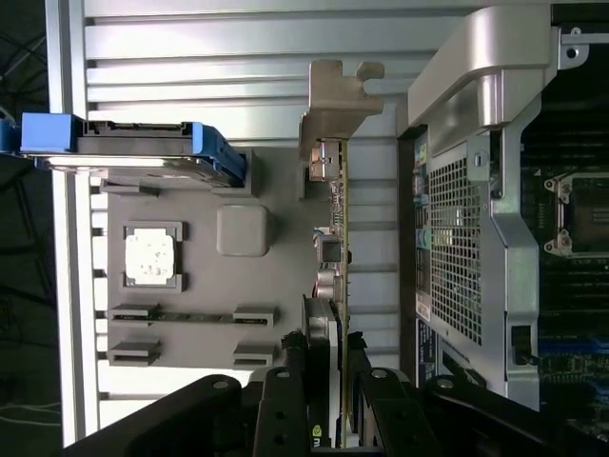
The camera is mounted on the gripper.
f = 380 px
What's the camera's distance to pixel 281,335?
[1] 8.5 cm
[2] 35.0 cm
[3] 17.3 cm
[2]
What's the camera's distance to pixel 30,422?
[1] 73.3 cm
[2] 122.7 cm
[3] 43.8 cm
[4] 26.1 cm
[2]
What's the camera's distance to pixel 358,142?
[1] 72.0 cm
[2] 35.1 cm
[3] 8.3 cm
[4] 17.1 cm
[2]
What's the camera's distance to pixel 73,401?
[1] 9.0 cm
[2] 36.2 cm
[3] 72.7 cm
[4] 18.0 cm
[2]
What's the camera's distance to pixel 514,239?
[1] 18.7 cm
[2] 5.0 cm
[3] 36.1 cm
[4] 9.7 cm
[1]
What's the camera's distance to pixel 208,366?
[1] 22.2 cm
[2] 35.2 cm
[2]
